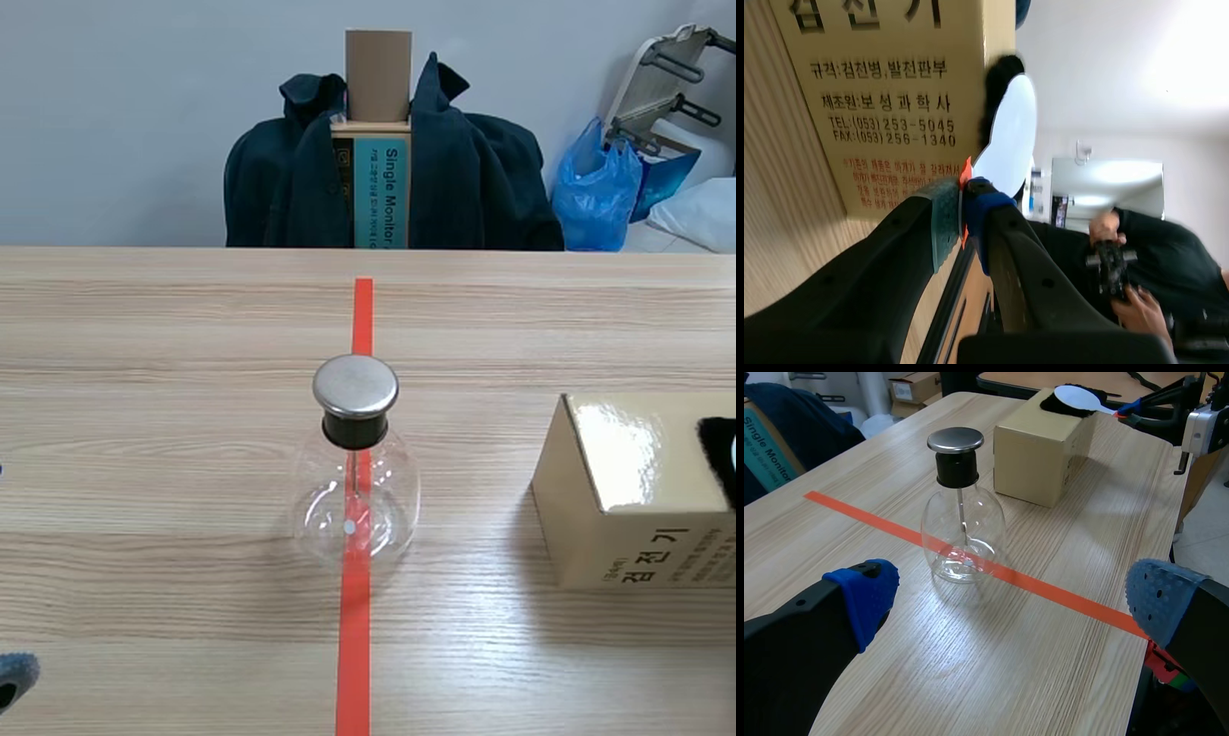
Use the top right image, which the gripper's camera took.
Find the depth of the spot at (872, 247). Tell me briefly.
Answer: Somewhere near 7.4 centimetres.
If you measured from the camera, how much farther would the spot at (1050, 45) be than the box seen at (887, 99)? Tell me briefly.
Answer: Something like 138.0 centimetres.
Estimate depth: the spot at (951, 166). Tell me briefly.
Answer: It's about 15.8 centimetres away.
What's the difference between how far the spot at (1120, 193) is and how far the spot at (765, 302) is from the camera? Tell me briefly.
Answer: The spot at (1120, 193) sits 274.4 centimetres further back.
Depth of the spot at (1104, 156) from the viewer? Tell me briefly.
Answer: Close to 246.9 centimetres.
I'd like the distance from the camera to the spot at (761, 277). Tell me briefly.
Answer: Around 15.1 centimetres.
